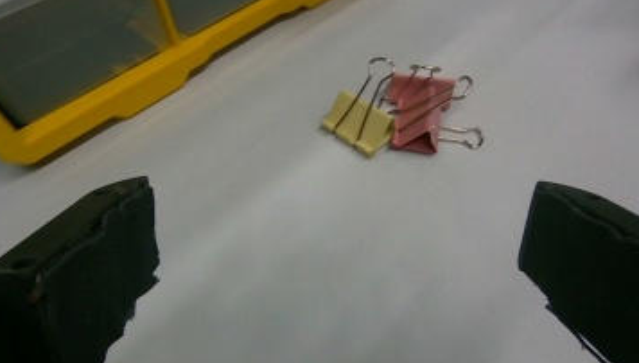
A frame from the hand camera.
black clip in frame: N
yellow organizer position in the image: 144,69
depth at the yellow clip: 24.8 centimeters
